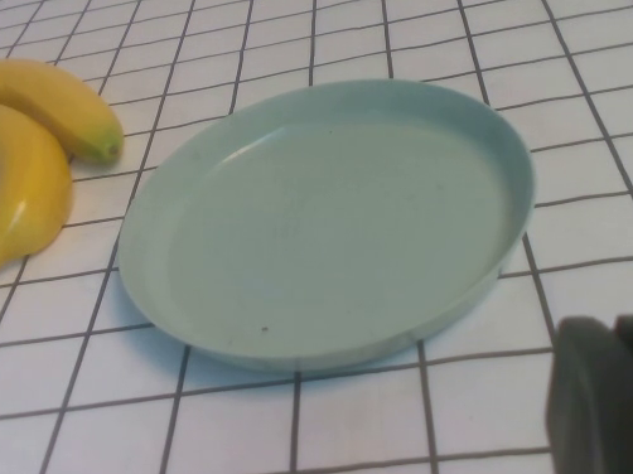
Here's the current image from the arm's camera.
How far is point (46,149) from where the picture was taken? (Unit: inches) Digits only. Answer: 15.5
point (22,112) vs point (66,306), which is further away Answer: point (22,112)
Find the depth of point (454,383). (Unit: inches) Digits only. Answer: 10.5
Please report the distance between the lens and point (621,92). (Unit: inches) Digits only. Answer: 14.8
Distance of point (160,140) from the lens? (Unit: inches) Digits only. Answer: 17.0
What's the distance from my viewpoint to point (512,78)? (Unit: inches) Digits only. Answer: 15.9
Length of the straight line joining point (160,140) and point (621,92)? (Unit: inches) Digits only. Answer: 9.6
